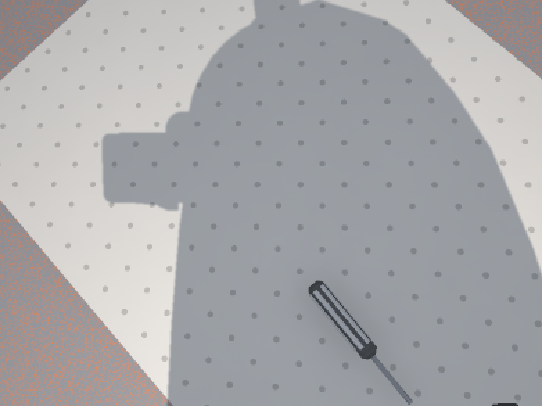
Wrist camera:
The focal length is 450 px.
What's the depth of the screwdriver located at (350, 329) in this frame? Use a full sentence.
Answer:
The range from the camera to the screwdriver located at (350, 329) is 33.9 centimetres.
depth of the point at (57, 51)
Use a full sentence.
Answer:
From the lens, the point at (57, 51) is about 41.6 centimetres away.
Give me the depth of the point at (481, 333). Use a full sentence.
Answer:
From the lens, the point at (481, 333) is about 34.7 centimetres away.
